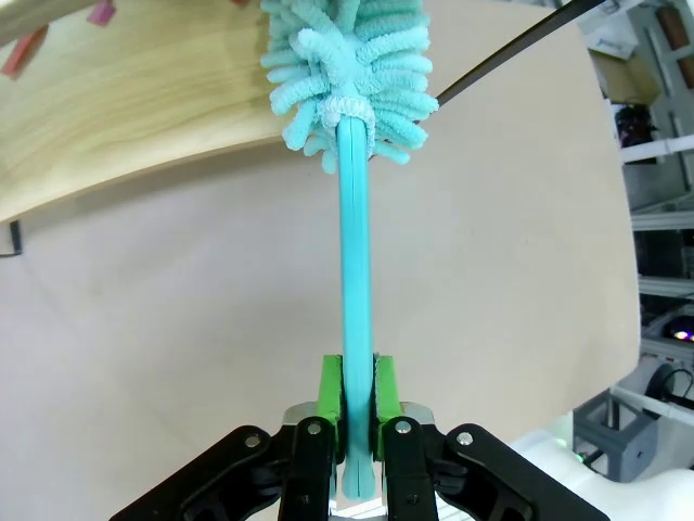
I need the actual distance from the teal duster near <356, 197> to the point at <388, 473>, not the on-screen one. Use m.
I get 0.08 m.
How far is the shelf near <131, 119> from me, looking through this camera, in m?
Somewhere near 0.21 m.
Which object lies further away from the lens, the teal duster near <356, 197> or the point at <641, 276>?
It would be the point at <641, 276>.
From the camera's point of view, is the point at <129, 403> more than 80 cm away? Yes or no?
no
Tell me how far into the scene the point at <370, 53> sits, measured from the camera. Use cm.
The point at <370, 53> sits about 12 cm away.
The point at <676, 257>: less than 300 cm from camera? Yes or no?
yes
